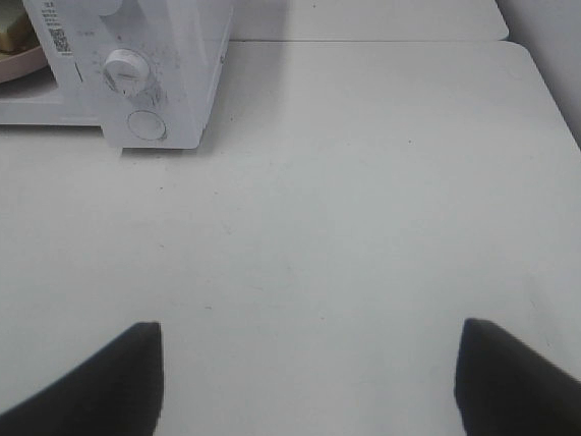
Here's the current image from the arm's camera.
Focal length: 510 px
**Question:** Does the robot need to move its hand up or down, as its camera sees things, to point at the microwave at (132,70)?
A) down
B) up
**Answer:** B

**Question:** What's the along-axis gap between the gripper tips and the microwave?
A) 12 cm
B) 35 cm
C) 21 cm
**Answer:** B

**Question:** Straight-line distance, gripper fingertips to the round button at (146,124)?
A) 23 cm
B) 43 cm
**Answer:** B

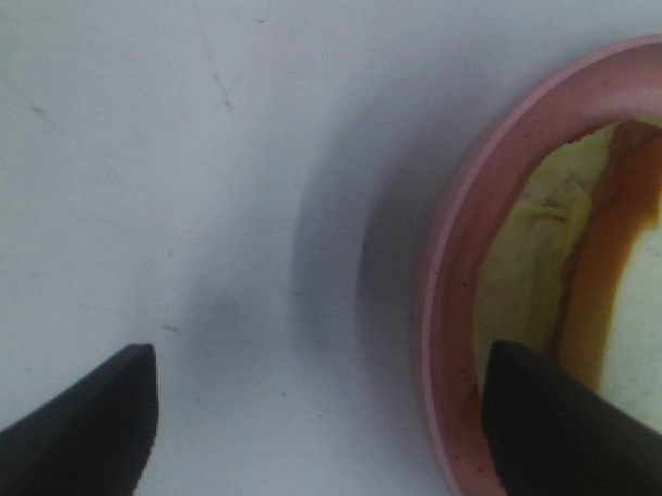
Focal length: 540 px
**Question:** Does the robot need to move its hand up or down, as its camera sees things, to point at the pink plate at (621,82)?
A) up
B) down
**Answer:** A

**Question:** What's the along-axis gap between the gripper tips and the pink plate?
A) 10 cm
B) 5 cm
**Answer:** A

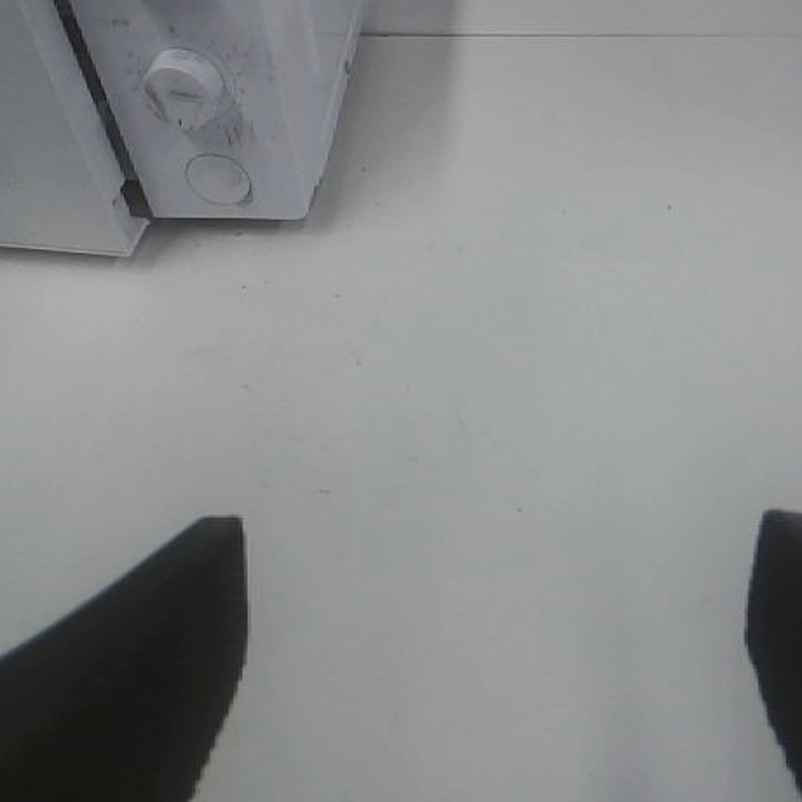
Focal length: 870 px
**Question:** Does the robot need to move its hand up or down, as its camera sees things, to point at the microwave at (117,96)?
A) down
B) up
**Answer:** B

**Question:** What's the along-axis gap between the gripper tips and the round button at (217,178)?
A) 24 cm
B) 65 cm
C) 106 cm
D) 40 cm
**Answer:** D

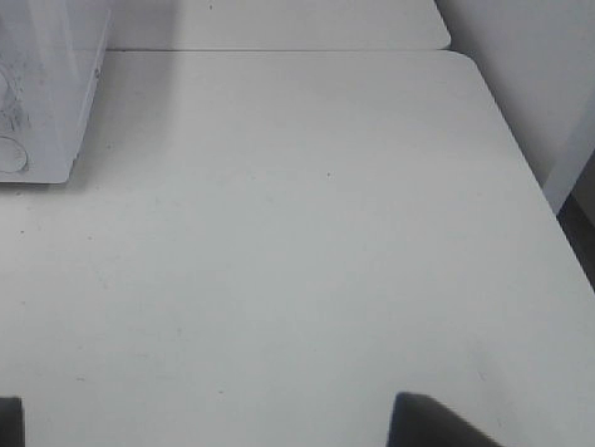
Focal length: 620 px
**Question:** What's the along-axis gap between the gripper tips and the round button at (3,153)?
A) 40 cm
B) 81 cm
**Answer:** A

